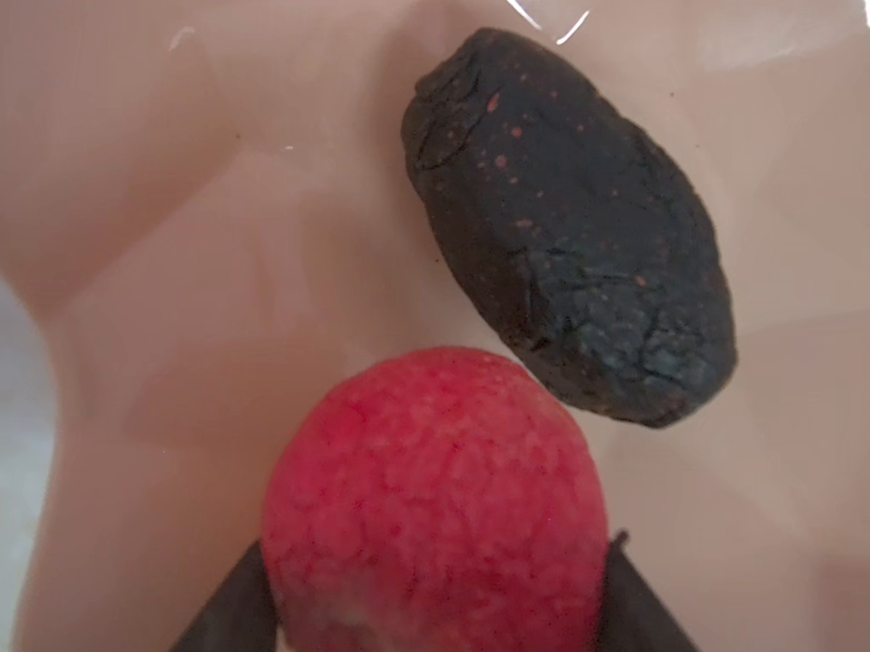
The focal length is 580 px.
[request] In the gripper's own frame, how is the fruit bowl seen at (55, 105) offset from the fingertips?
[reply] left: 6.0 cm, then up: 6.5 cm, then forward: 3.2 cm
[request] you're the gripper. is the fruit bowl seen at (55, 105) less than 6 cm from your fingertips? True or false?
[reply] false
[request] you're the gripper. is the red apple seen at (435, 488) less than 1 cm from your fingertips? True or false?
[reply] false
